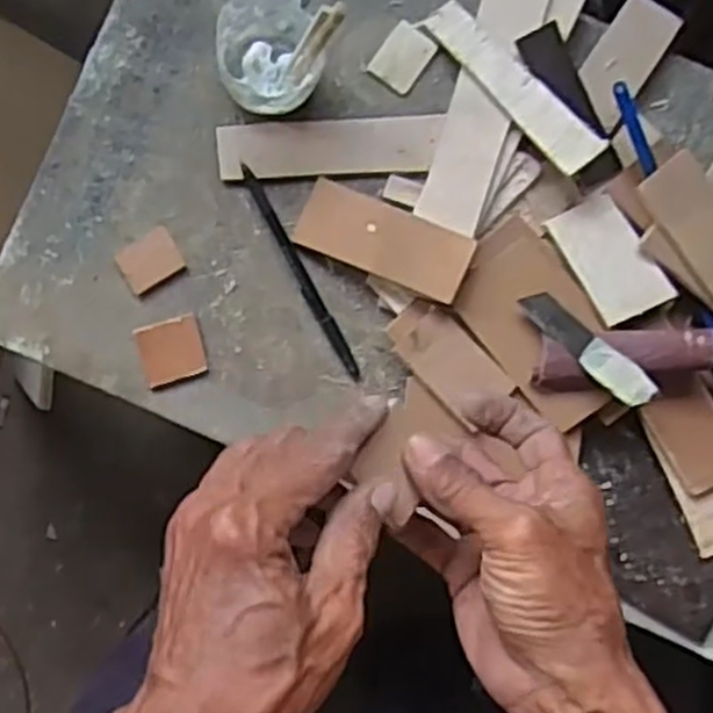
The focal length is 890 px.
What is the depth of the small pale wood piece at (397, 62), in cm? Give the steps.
Opposite edges: (418, 26), (379, 80)
Physical size: about 4.2 cm
Size in the image = sqrt((418 - 379)^2 + (80 - 26)^2) = 67 px
Depth = focal length * physical size / size in the image = 890 * 4.2 / 67 = 55.8 cm
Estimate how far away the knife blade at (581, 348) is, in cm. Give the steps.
Opposite edges: (526, 297), (650, 401)
Physical size: about 9.6 cm
Size in the image = sqrt((650 - 526)^2 + (401 - 297)^2) = 162 px
Depth = focal length * physical size / size in the image = 890 * 9.6 / 162 = 52.7 cm
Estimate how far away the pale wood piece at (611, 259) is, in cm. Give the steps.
Opposite edges: (577, 204), (644, 313)
Physical size: about 7.8 cm
Size in the image = sqrt((644 - 577)^2 + (313 - 204)^2) = 128 px
Depth = focal length * physical size / size in the image = 890 * 7.8 / 128 = 54.2 cm
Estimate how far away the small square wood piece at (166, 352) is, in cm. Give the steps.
Opposite edges: (140, 361), (203, 342)
Physical size: about 4.2 cm
Size in the image = sqrt((203 - 140)^2 + (361 - 342)^2) = 66 px
Depth = focal length * physical size / size in the image = 890 * 4.2 / 66 = 56.6 cm
